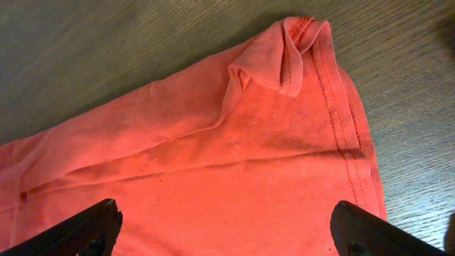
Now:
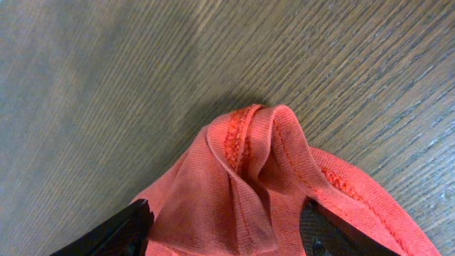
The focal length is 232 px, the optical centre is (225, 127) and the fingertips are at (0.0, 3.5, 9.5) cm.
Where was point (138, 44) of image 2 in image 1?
out of view
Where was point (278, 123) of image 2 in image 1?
[320, 32]
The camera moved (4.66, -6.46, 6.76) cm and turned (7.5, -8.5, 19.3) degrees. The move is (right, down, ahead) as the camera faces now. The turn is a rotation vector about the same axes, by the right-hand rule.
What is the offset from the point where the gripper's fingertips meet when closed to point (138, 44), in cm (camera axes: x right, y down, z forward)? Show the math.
Match in image 1: out of view, so can't triangulate
Estimated depth ≈ 12.6 cm
Right of the camera = (x - centre x) · depth / focal length = (138 - 225) · 12.6 / 232 = -4.7 cm
Down from the camera = (y - centre y) · depth / focal length = (44 - 127) · 12.6 / 232 = -4.5 cm
Offset = (right, down, depth) - fingertips = (-4.7, -4.5, 12.6) - (0.0, 3.5, 9.5) = (-4.7, -8.0, 3.1) cm
Between the fingers? no
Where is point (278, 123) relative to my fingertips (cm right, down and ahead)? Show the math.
Match in image 1: (320, 32)
Lens distortion: small
With the camera's turn undone = (320, 32) rotated by (-7.5, 8.5, -19.3) degrees = (323, 29)
Parallax in y = 29 - 123 = -94 px
Pixels from centre = 29 - 127 = -98 px
Depth = (focal length · move down - pixels from centre · move ahead) / parallax = (232 · (-6.46) - (-98) · 6.76) / (-94) = (-1498.72 - (-662.48)) / (-94) = -836.24 / (-94) = 8.9 cm
Right of the camera = (x - centre x) · depth / focal length = (278 - 225) · 8.9 / 232 = 2.0 cm
Down from the camera = (y - centre y) · depth / focal length = (123 - 127) · 8.9 / 232 = -0.2 cm
Offset = (right, down, depth) - fingertips = (2.0, -0.2, 8.9) - (0.0, 3.5, 9.5) = (2.0, -3.7, -0.6) cm
Between the fingers? no
